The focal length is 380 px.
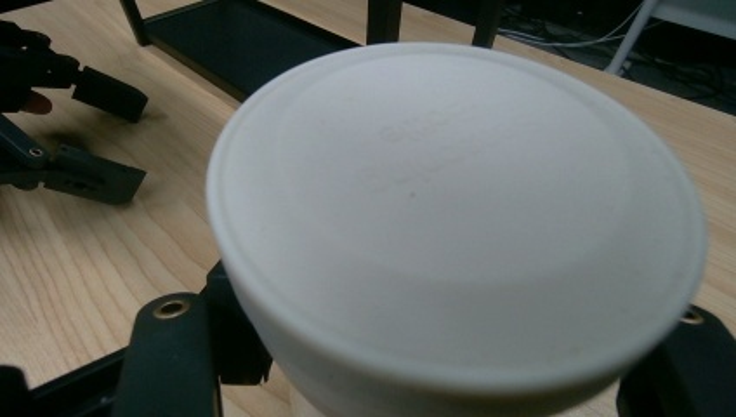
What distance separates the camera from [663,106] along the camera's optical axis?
26.5 cm

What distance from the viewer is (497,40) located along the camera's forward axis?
328 mm

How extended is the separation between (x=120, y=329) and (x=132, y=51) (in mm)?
252

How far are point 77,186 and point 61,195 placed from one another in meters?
0.039

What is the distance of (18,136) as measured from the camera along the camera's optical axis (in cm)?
14.8

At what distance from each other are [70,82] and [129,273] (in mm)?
132

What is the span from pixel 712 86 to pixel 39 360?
1.952m

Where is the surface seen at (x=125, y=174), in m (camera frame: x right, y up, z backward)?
(-0.112, 0.016, -0.175)

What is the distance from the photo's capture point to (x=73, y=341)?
14.4cm

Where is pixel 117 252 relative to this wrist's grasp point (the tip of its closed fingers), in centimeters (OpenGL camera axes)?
(-12.3, -1.4, -5.8)

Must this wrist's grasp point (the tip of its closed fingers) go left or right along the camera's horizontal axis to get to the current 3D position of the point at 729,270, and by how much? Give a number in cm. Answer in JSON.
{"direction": "right", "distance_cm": 15.8}

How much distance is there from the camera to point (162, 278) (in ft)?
0.532

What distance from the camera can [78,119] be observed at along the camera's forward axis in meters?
0.238

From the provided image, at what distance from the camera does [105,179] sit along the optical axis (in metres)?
0.170

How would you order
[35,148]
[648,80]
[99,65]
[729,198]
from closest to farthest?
1. [35,148]
2. [729,198]
3. [99,65]
4. [648,80]

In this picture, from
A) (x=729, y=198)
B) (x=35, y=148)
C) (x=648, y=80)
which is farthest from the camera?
(x=648, y=80)

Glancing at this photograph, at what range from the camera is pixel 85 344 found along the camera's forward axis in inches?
5.62

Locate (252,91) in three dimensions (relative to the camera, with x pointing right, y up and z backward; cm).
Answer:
(-7.6, 7.8, -25.0)

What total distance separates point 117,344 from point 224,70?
19.6 cm

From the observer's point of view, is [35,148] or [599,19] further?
[599,19]

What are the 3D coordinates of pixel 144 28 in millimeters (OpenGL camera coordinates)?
(-183, 148, -309)

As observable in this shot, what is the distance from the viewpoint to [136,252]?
0.560 feet

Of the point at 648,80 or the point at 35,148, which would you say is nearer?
the point at 35,148

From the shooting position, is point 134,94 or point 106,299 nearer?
point 106,299

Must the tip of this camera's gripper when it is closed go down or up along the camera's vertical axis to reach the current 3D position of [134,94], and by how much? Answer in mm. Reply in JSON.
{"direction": "up", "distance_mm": 75}

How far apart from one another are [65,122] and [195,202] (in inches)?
4.82

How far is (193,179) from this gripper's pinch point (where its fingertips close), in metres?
0.138
